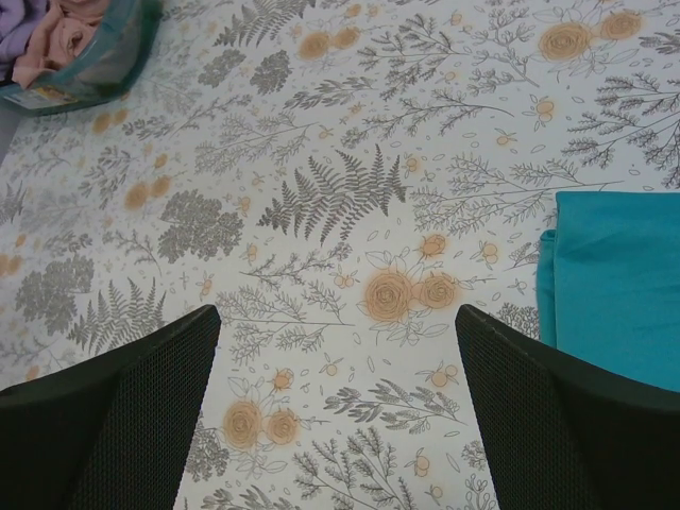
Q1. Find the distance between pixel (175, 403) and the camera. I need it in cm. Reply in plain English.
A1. From the lens, pixel (175, 403) is about 11cm away.

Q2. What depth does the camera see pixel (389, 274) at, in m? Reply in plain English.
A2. Along the camera's viewing axis, pixel (389, 274) is 0.35m out.

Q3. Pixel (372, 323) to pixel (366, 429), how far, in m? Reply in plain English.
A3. Taking depth into account, pixel (372, 323) and pixel (366, 429) are 0.08m apart.

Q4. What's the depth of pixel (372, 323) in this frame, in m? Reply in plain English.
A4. Pixel (372, 323) is at a depth of 0.35m.

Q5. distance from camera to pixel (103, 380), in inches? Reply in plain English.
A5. In this image, the depth of pixel (103, 380) is roughly 3in.

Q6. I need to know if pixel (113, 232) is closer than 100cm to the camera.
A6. Yep.

